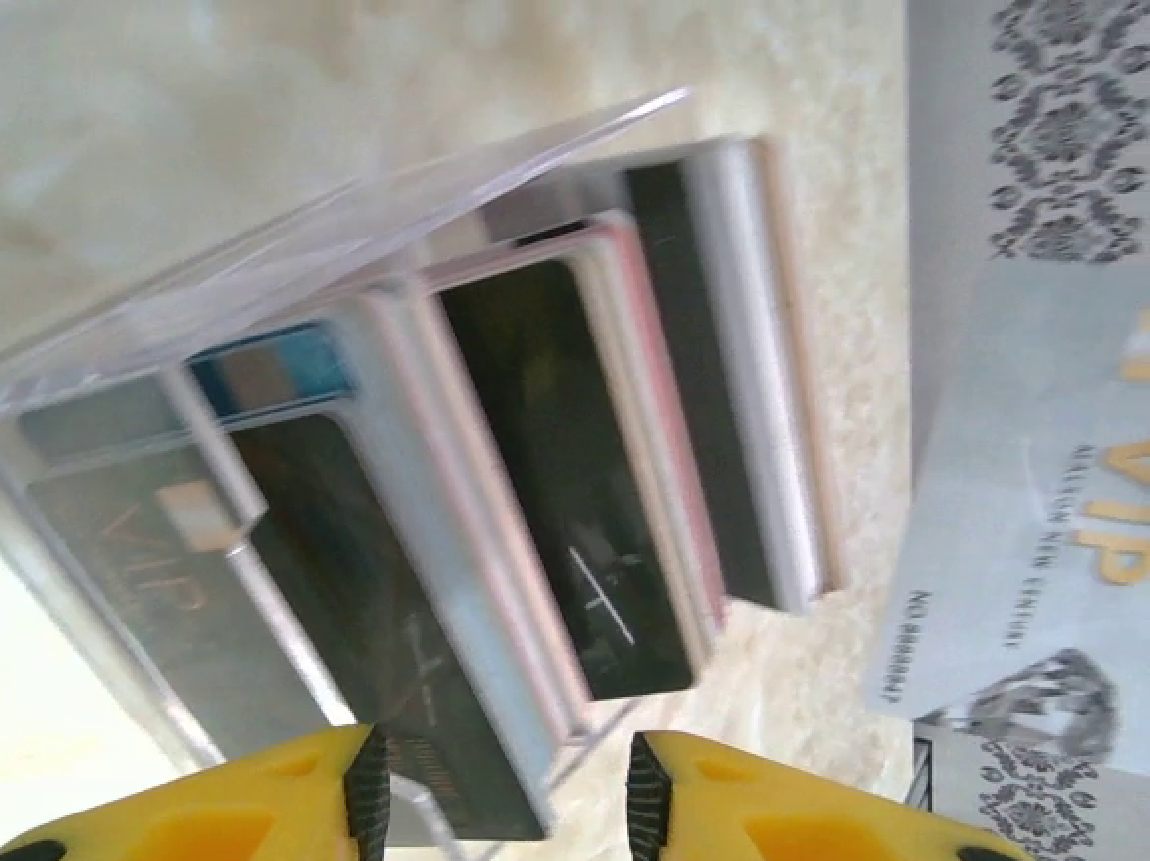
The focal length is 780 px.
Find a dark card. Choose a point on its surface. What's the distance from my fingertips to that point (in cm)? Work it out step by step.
Where the fingertips would meet: at (510, 765), depth ≈ 9.4 cm
Dark card: at (519, 321), depth ≈ 11.1 cm
Ahead = object depth - fingertip depth = 11.1 - 9.4 = 1.7 cm
Right of the fingertips ≈ 0.1 cm
Down from the fingertips ≈ -5.7 cm
Straight-line distance = √(ahead² + right² + down²) = √(1.7² + 0.1² + (-5.7)²) = 5.9 cm
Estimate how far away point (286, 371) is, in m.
0.093
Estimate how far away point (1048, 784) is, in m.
0.557
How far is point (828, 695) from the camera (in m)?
0.412
